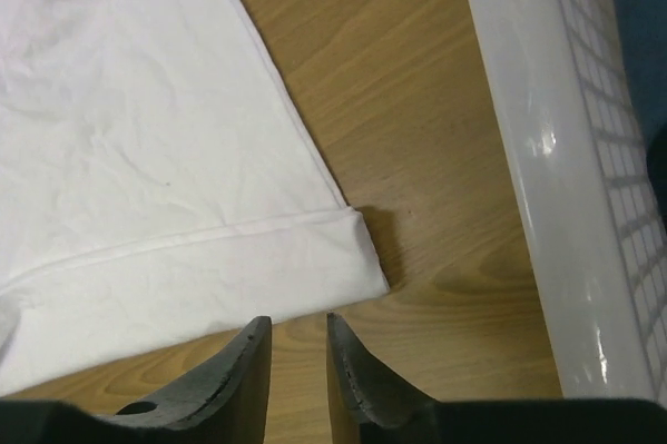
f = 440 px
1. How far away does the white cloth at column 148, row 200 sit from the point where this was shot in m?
0.278 m from the camera.
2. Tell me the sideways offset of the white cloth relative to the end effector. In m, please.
Best guess: 0.098 m to the left.
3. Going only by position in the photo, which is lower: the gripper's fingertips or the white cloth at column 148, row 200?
The gripper's fingertips are lower in the photo.
